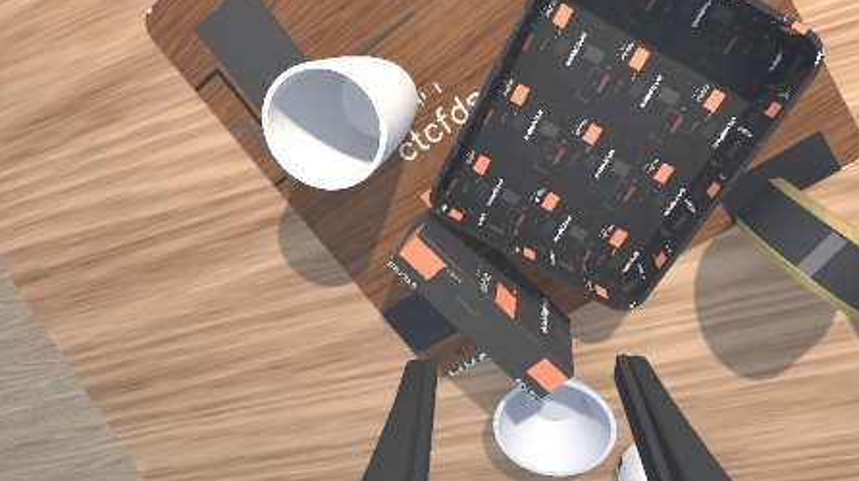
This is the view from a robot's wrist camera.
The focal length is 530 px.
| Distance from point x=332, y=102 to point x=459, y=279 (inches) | 5.2 inches |
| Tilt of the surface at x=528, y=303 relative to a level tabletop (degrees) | 90 degrees |
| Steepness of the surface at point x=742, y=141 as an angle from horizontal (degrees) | 90 degrees |
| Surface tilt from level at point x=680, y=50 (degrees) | 0 degrees |
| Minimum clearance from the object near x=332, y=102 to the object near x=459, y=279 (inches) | 1.7 inches |
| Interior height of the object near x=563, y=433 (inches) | 1.2 inches |
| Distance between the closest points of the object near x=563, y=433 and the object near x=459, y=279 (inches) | 0.3 inches |
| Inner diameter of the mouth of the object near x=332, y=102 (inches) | 2.2 inches |
